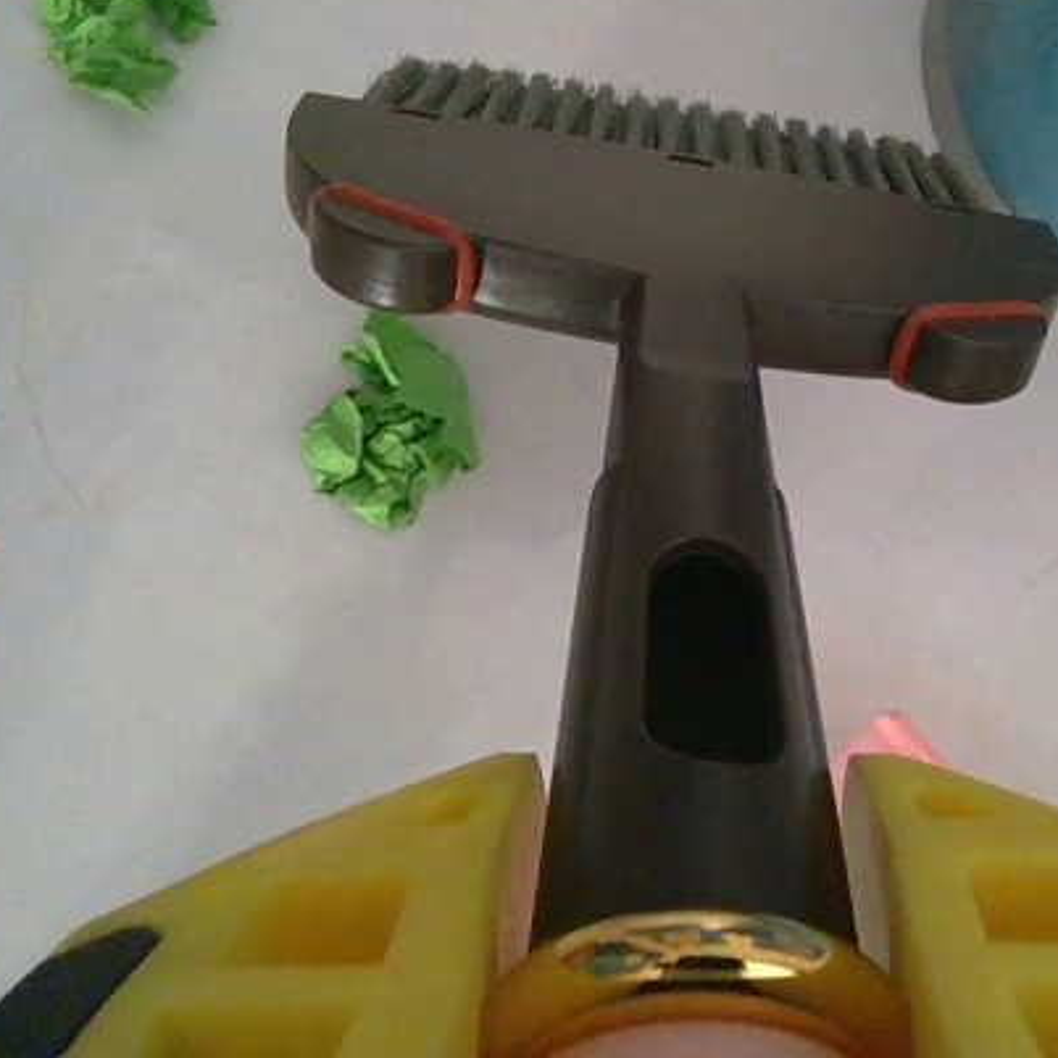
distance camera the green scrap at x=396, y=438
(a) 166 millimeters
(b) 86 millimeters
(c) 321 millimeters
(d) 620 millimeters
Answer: (c)
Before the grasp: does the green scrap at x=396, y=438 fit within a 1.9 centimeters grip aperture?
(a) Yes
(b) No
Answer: (b)
